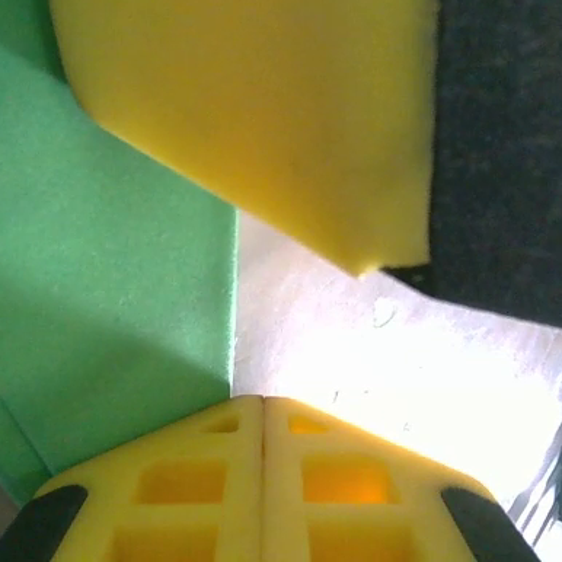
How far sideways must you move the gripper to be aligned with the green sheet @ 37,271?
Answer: left by 1.0 in
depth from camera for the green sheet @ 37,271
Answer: 2.4 in
